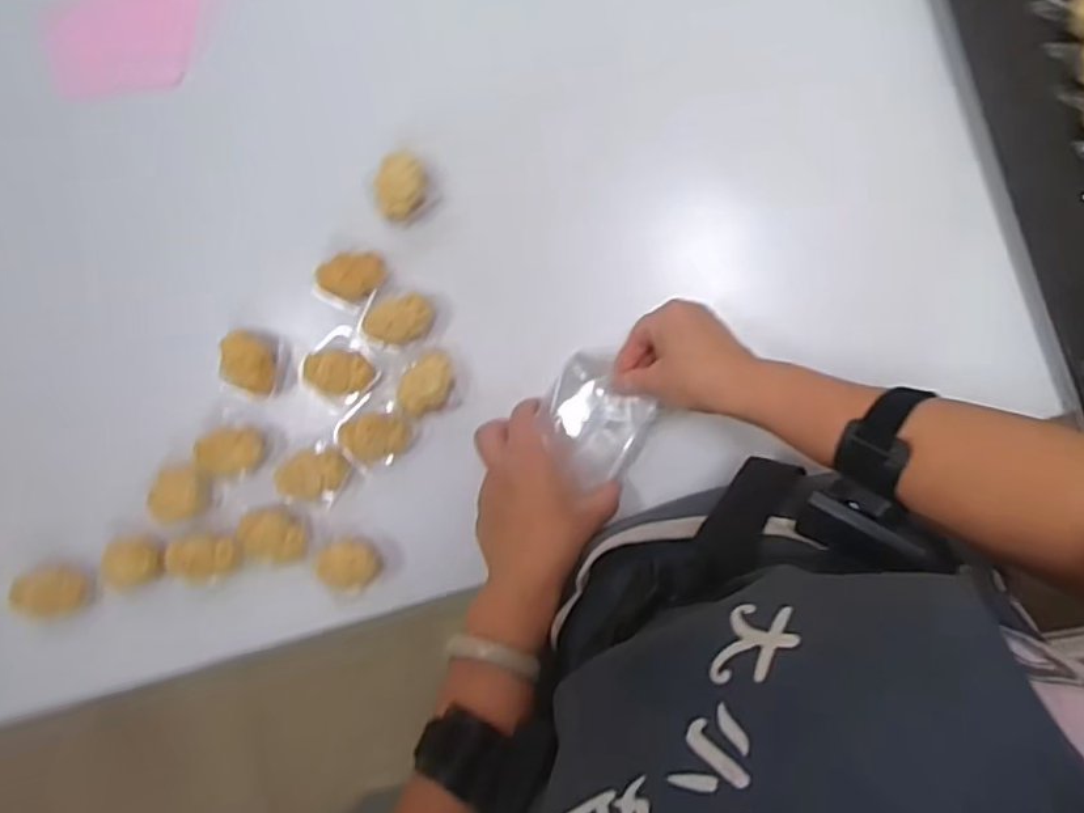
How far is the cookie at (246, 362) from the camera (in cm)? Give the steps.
Edges: (250, 328), (251, 394)
True size ≈ 5.1 cm
Apparent size = sqrt((251 - 250)^2 + (394 - 328)^2) = 66 px
Focal length ≈ 730 px
Distance = focal length * true size / apparent size = 730 * 5.1 / 66 = 56.4 cm
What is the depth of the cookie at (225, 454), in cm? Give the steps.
Edges: (192, 451), (268, 451)
True size ≈ 5.8 cm
Apparent size = 268 - 192 = 76 px
Distance = focal length * true size / apparent size = 730 * 5.8 / 76 = 55.7 cm
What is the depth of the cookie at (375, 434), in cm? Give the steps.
Edges: (336, 435), (414, 435)
True size ≈ 5.9 cm
Apparent size = 414 - 336 = 78 px
Distance = focal length * true size / apparent size = 730 * 5.9 / 78 = 55.2 cm
